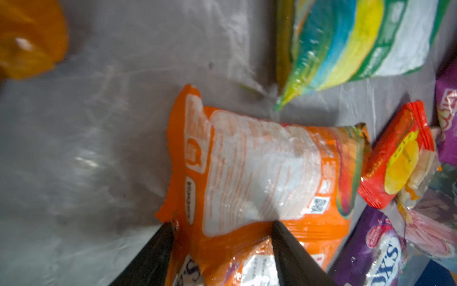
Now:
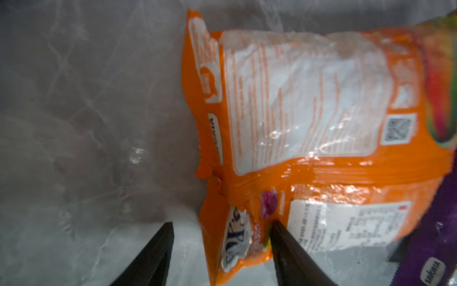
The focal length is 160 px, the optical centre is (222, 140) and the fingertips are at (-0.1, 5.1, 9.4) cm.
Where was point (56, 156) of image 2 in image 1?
[61, 209]
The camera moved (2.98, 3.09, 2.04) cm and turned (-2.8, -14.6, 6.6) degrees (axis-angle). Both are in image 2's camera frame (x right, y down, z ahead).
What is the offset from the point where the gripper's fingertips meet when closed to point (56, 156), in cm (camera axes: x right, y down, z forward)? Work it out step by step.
In image 1: (61, 209)
Lens distortion: small
With the camera's turn undone = (61, 209) rotated by (2.8, 14.6, -6.6) degrees = (136, 201)
Shift in x = 136 - 56 = 80 px
Pixels from centre = 136 - 222 = -86 px
Depth = (focal length * move right - pixels from centre * move ahead) / shift = (160 * 2.98 - (-86) * 2.04) / 80 = (476.8 - (-175.44)) / 80 = 652.24 / 80 = 8.2 cm
Right of the camera = (x - centre x) * depth / focal length = (56 - 222) * 8.2 / 160 = -8.5 cm
Down from the camera = (y - centre y) * depth / focal length = (156 - 140) * 8.2 / 160 = 0.8 cm
From the fingertips = (right, down, depth) - fingertips = (-8.5, 0.8, 8.2) - (-0.1, 5.1, 9.4) = (-8.4, -4.3, -1.2) cm
Would the fingertips close on that exact spot? no
